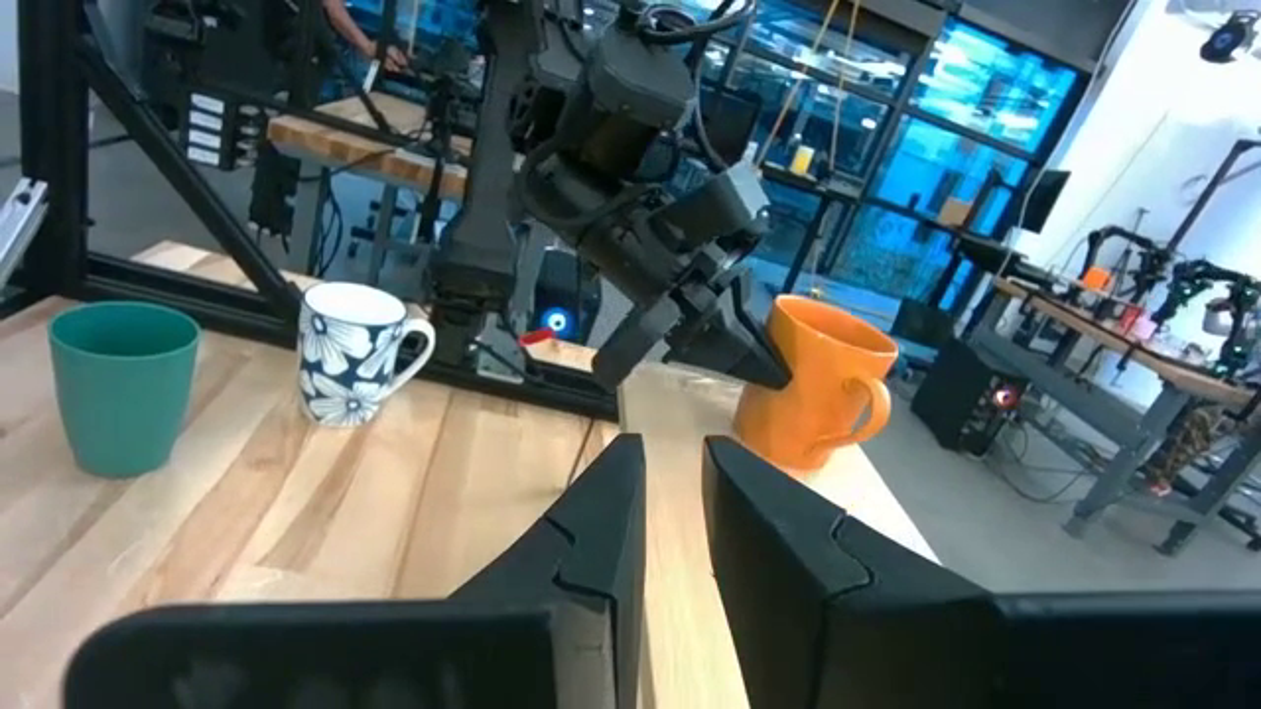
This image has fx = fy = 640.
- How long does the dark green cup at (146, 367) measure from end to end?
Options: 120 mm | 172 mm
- 120 mm
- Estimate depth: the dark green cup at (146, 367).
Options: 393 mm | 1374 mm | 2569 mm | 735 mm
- 393 mm
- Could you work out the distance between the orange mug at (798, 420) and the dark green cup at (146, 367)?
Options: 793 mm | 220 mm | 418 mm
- 418 mm
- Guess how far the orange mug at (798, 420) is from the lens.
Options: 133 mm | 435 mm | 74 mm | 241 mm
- 435 mm
